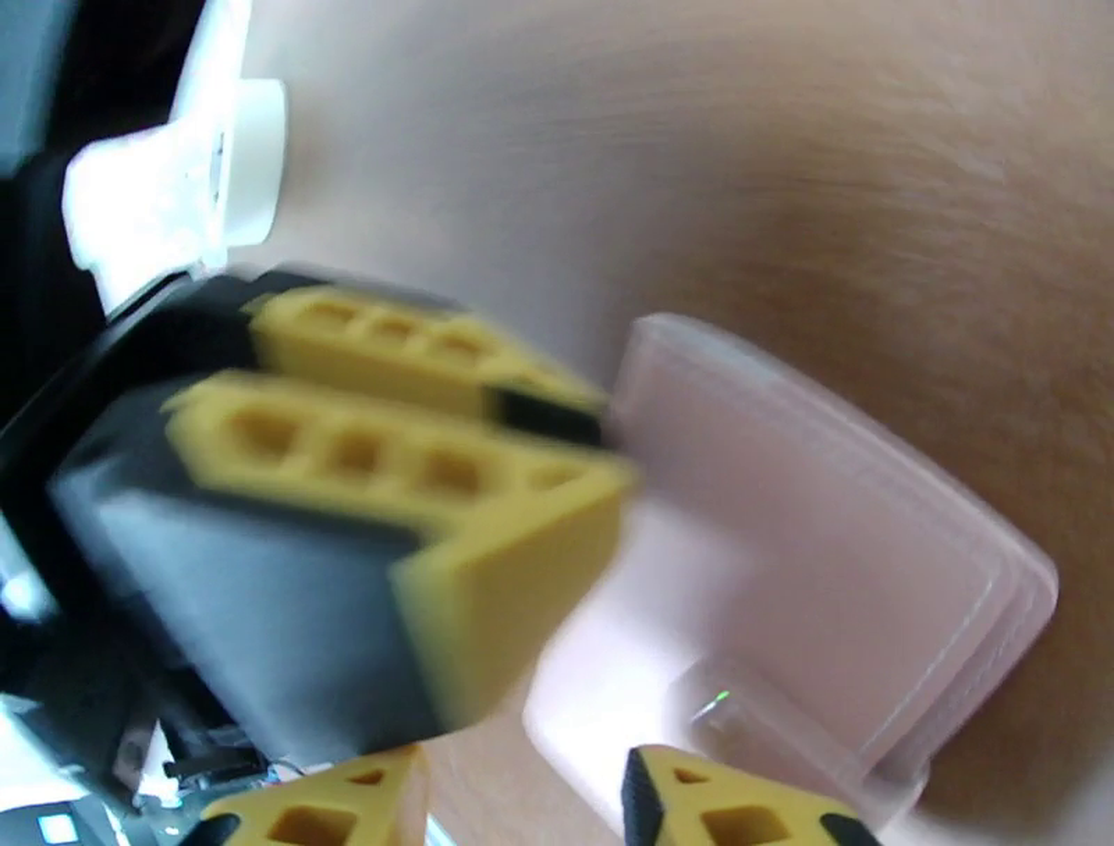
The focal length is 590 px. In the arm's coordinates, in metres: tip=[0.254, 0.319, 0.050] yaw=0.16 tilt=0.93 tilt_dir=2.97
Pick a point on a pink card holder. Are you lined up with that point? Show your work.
Pink card holder: pixel (809, 605)
Going straight down, the gripper lands at: (703, 674)
Offset right in the picture ≈ 0.021 m
Offset up in the picture ≈ 0.022 m
Picture right, in the arm's axes = (cos(yaw), sin(yaw)) = (cos(0.16), sin(0.16)) = (0.987, 0.159)
Picture up, in the arm's axes = (-sin(yaw), cos(yaw)) = (-0.159, 0.987)
Move = offset right * picture right + offset up * picture up = 0.021 * (0.987, 0.159) + 0.022 * (-0.159, 0.987) = (0.017, 0.025) m
Goal = tip + move = (0.254, 0.319) + (0.017, 0.025) = (0.271, 0.344) m
Length of the move = sqrt(0.017^2 + 0.025^2) = 0.030 m
Lined up (within 0.02 m)? 0.030 >= 0.02, so no
